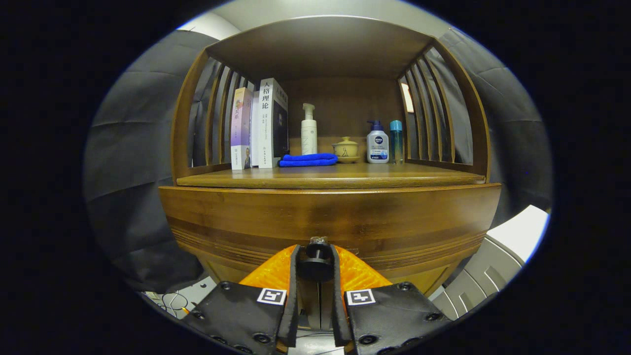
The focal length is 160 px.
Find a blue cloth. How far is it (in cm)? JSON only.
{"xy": [308, 159], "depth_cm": 37.5}
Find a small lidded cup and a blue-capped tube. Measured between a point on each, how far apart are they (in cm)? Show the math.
Small lidded cup: pixel (346, 148), depth: about 42.9 cm
Blue-capped tube: pixel (396, 140), depth: about 41.4 cm
Difference across the image: about 15.0 cm
Depth difference = 42.9 - 41.4 = 1.5 cm
Straight-line distance = sqrt(difference across the image^2 + depth difference^2) = sqrt(15.0^2 + 1.5^2) = 15.1 cm
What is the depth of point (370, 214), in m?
0.164
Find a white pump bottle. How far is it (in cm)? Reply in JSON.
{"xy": [308, 130], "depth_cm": 41.8}
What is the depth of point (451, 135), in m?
0.240
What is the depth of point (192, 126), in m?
0.676
